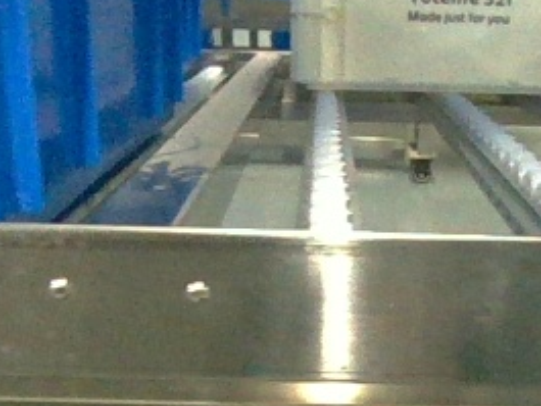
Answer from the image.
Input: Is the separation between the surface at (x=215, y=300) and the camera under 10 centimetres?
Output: No.
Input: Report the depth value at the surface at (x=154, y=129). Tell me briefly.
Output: 67.9 centimetres, roughly.
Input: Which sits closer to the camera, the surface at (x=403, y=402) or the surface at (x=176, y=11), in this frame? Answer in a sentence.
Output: The surface at (x=403, y=402) sits closer.
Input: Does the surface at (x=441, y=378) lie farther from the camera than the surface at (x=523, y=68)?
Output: No.
